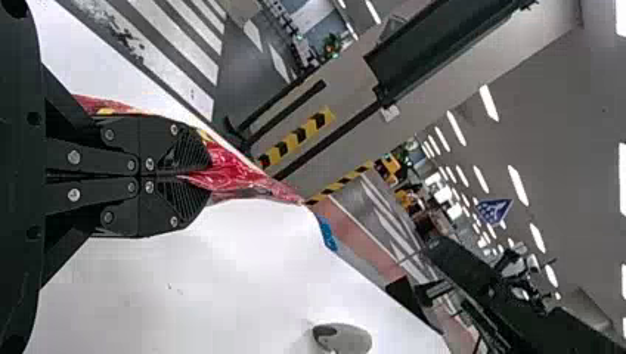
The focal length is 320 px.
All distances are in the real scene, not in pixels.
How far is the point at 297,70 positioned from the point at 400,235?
5690mm

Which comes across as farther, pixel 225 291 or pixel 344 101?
pixel 344 101

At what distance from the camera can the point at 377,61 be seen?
1.648 meters

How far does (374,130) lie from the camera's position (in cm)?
266.6

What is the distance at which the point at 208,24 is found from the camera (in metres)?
4.132

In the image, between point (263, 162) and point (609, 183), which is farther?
point (609, 183)

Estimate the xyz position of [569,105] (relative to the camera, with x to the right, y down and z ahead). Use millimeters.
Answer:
(2648, -727, 3279)

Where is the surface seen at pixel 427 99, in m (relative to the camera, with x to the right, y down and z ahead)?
(0.924, -0.616, 2.583)

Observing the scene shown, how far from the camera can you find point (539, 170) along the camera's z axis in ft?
16.384

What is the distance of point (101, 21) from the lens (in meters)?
1.964

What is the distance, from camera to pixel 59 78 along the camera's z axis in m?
0.393

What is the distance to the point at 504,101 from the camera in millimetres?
4616

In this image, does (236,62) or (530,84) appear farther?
(236,62)

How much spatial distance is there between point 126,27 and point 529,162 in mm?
5748

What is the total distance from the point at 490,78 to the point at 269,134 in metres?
1.868

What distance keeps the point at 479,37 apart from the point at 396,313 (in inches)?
52.62

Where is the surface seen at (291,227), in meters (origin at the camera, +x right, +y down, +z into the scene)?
(-0.048, 0.116, 0.710)

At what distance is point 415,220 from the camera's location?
10.273 metres

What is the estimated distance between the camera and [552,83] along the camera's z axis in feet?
10.780

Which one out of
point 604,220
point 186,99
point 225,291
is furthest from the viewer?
point 604,220

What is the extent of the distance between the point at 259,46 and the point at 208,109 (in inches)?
173.42

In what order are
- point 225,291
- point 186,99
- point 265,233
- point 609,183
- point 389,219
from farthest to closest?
point 389,219 → point 609,183 → point 186,99 → point 265,233 → point 225,291

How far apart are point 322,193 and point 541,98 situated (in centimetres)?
287.2
